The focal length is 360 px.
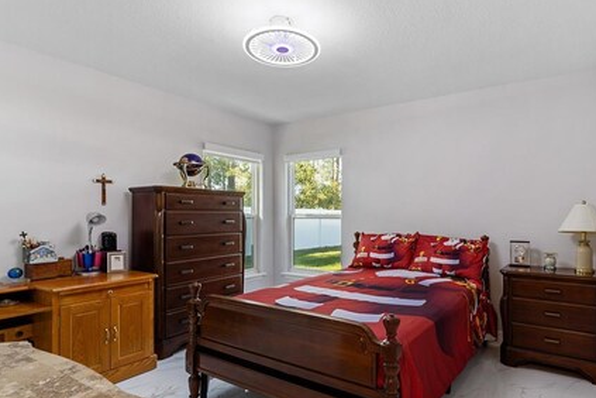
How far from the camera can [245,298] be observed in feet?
8.02

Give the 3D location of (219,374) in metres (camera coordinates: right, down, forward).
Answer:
(-0.47, 1.10, 2.33)

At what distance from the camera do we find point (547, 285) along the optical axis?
8.30 feet

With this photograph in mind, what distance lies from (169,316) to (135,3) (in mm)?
2431

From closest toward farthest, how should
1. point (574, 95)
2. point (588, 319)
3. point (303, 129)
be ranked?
point (588, 319) < point (574, 95) < point (303, 129)

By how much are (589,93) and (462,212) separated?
1481 mm

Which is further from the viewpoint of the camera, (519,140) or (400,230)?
(400,230)

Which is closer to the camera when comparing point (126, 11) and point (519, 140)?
point (126, 11)

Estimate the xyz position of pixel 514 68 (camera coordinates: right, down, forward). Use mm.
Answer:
(1850, -1105, 2870)

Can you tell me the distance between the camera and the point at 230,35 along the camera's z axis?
271cm

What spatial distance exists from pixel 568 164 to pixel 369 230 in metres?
2.13

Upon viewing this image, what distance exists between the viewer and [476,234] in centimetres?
337

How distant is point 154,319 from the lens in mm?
3309

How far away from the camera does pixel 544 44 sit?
2.45m

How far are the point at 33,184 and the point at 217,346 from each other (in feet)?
6.58

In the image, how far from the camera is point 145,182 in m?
3.83

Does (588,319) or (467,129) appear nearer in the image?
(588,319)

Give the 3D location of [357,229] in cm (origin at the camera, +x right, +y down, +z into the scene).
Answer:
(75, 38, 433)

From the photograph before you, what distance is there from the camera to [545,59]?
2.67 metres

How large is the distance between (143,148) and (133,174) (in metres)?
0.27

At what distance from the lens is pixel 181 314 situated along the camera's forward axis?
11.4 ft

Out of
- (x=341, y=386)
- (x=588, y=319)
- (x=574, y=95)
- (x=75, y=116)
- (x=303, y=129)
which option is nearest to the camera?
(x=341, y=386)

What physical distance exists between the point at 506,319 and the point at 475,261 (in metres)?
0.54
